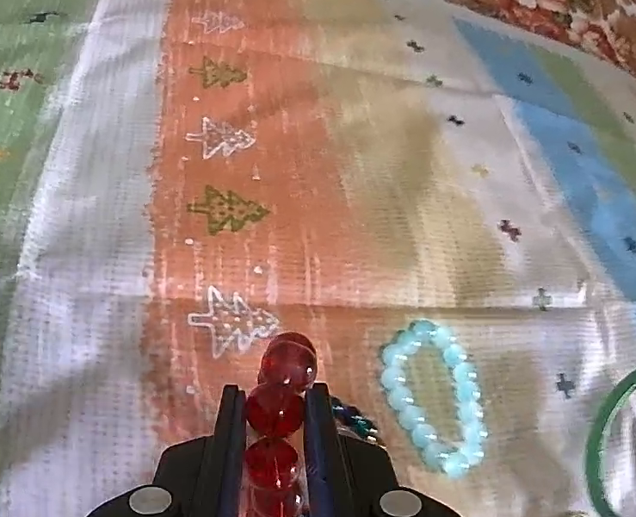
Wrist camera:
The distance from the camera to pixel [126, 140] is 29.7 cm.
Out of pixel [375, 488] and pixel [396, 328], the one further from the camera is pixel [396, 328].
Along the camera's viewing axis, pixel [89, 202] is 26.1 cm out.
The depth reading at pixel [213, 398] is 22.0 cm.
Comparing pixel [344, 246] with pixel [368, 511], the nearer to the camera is pixel [368, 511].
